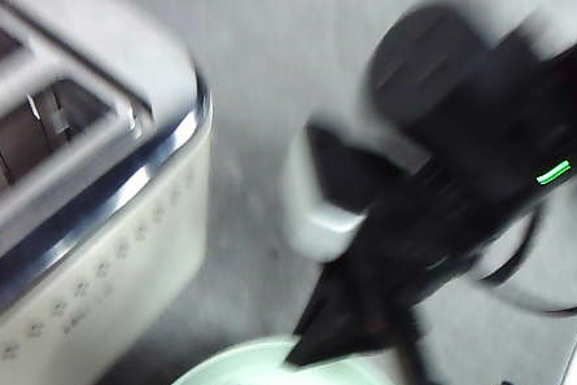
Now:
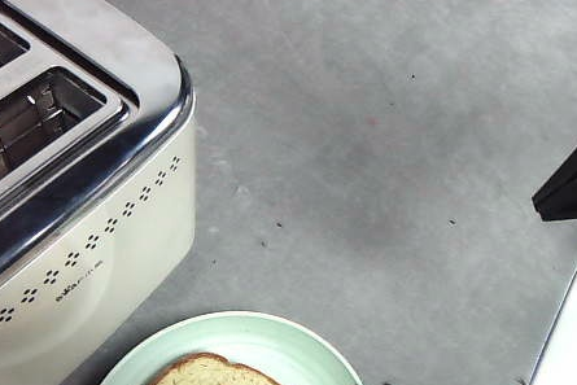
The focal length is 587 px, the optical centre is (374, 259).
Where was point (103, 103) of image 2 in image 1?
[113, 113]
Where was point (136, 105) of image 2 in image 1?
[149, 115]
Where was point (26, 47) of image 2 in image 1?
[30, 53]
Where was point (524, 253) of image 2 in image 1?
[546, 265]
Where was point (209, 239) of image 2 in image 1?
[219, 252]
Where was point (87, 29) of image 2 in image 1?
[97, 33]
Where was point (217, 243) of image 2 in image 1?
[228, 254]
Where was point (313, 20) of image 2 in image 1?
[326, 14]
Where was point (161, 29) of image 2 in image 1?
[167, 23]
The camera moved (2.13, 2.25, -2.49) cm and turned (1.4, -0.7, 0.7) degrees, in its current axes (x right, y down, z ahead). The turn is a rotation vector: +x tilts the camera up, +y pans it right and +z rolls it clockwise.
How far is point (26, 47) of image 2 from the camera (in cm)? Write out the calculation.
Same point in image 1: (30, 53)
Lens distortion: small
Corrected for the turn = (30, 53) rotated by (-1.4, 0.7, -0.7) degrees = (40, 74)
Disparity in y = 74 − 47 = 27 px
Pixels from centre = 74 − 259 = -185 px
Depth = (focal length × move down − pixels from centre × move ahead) ÷ disparity = (587 × 2.25 − (-185) × (-2.49)) ÷ 27 = (1320.75 − 460.65) ÷ 27 = 860.1 ÷ 27 = 31.9 cm
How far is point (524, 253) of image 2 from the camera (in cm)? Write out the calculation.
Same point in image 1: (546, 265)
Lens distortion: small
Corrected for the turn = (546, 265) rotated by (-1.4, 0.7, -0.7) degrees = (554, 277)
Disparity in x = 554 − 524 = 30 px
Pixels from centre = 554 − 374 = 180 px
Depth = (focal length × move right − pixels from centre × move ahead) ÷ disparity = (587 × 2.13 − 180 × (-2.49)) ÷ 30 = (1250.31 − (-448.2)) ÷ 30 = 1698.51 ÷ 30 = 56.6 cm
